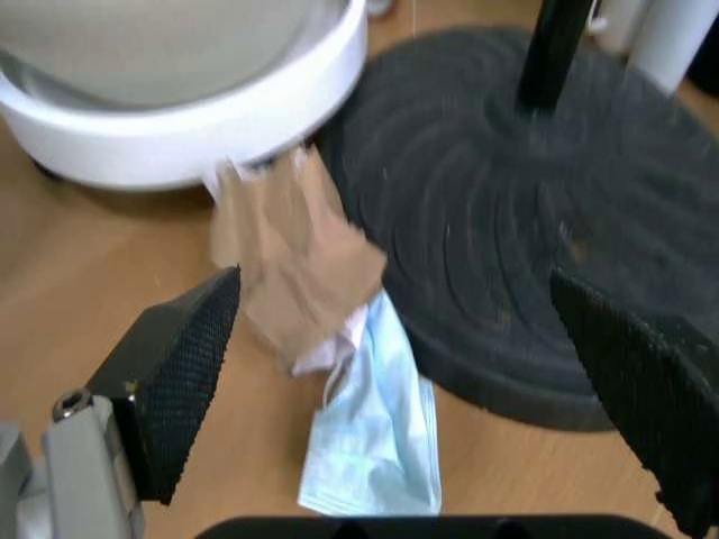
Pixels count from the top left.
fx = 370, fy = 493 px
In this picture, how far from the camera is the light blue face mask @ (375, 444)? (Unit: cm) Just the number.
23.6

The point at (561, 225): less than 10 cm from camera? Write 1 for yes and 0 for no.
0

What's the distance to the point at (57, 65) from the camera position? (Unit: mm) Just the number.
270

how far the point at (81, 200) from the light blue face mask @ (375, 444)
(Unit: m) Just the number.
0.380

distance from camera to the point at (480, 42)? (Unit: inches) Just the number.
17.0

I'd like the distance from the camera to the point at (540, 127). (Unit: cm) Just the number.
34.0

